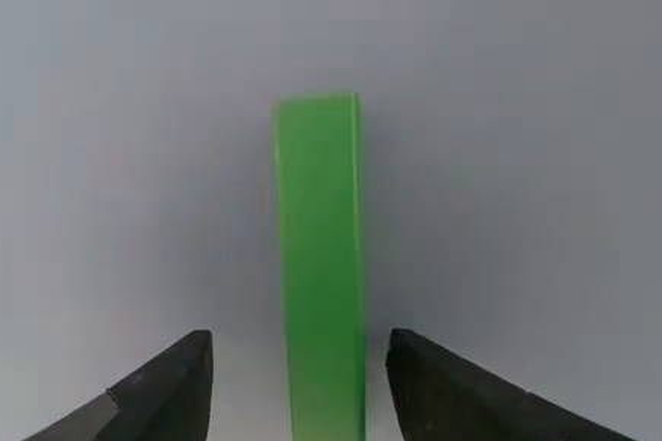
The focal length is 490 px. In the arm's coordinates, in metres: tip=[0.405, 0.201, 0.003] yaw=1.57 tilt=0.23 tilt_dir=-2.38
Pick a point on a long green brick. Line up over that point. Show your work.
Long green brick: pixel (320, 284)
Going straight down, the gripper lands at: (305, 358)
Gap right in the image ≈ 0.004 m
Gap up in the image ≈ 0.020 m
Image right, in the arm's axes = (cos(yaw), sin(yaw)) = (cos(1.57), sin(1.57)) = (0.001, 1.000)
Image up, in the arm's axes = (-sin(yaw), cos(yaw)) = (-1.000, 0.001)
Move = gap right × image right + gap up × image up = 0.004 × (0.001, 1.000) + 0.020 × (-1.000, 0.001) = (-0.020, 0.004) m
Target = tip + move = (0.405, 0.201) + (-0.020, 0.004) = (0.385, 0.205) m
Distance to move = √((-0.020)² + 0.004²) = 0.02040 m
Lined up already (within 0.02 m)? 0.02040 ≥ 0.02, so no
